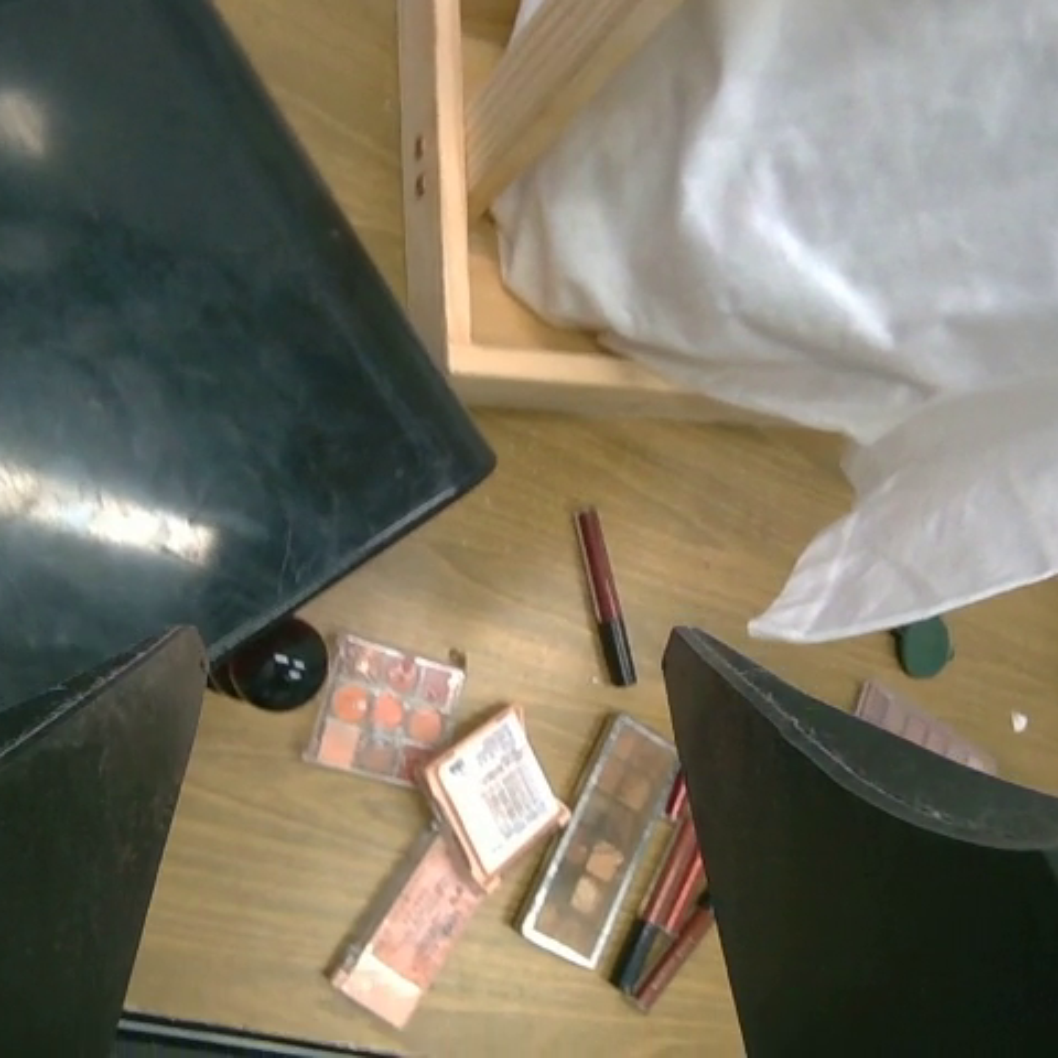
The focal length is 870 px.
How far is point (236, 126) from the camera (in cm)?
25.6
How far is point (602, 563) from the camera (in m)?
0.489
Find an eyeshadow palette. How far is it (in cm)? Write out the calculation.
Position in the image: (587, 876)
Opposite edges: (553, 951), (653, 732)
Size in the image = √((653 − 553)² + (951 − 732)²) = 241 px
Real size ≈ 12.8 cm
Depth = focal length × real size / size in the image = 870 × 12.8 / 241 = 46.2 cm
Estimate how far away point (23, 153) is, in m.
0.229
